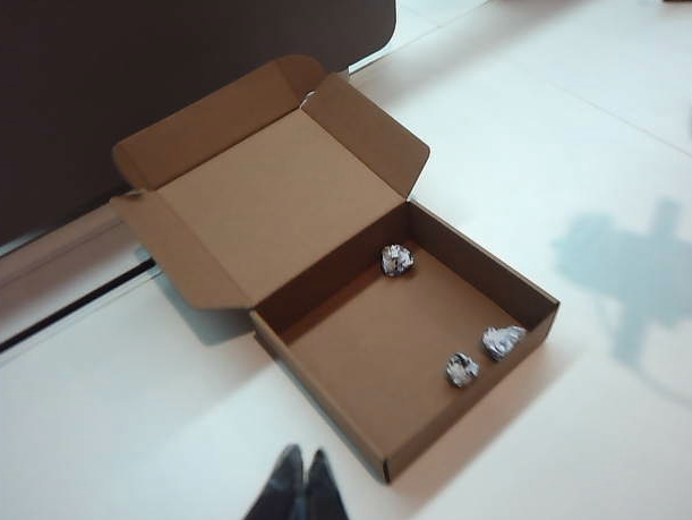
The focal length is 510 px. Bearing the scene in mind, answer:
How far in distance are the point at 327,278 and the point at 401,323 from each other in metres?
0.087

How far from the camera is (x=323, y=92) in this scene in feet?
1.935

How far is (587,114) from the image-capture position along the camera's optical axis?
0.671 metres

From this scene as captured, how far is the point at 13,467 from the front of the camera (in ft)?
1.531

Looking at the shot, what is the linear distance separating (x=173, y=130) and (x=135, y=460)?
12.88 inches

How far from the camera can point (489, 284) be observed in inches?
19.75

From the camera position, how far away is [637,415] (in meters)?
0.434

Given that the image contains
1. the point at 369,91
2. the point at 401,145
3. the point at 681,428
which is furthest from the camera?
the point at 369,91

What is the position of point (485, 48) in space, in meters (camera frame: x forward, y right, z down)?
(0.786, 0.213, -0.323)

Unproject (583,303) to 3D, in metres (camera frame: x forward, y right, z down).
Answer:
(0.504, 0.235, 0.043)

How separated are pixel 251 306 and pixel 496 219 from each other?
0.294 metres

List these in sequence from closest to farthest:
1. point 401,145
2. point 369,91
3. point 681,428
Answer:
point 681,428 → point 401,145 → point 369,91

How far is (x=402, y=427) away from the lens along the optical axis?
0.448 m

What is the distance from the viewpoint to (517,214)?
0.582m

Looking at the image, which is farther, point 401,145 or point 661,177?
point 661,177

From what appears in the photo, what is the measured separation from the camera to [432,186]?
2.049ft

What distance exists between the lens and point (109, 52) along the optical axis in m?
0.542

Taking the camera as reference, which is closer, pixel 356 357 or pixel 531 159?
pixel 356 357

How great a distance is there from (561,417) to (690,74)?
1.800 feet

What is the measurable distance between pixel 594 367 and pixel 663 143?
1.090 feet

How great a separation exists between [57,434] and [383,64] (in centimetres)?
64.4

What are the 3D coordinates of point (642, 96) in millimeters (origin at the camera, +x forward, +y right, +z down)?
(681, 395, -217)

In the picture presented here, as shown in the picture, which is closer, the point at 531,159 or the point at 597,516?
the point at 597,516
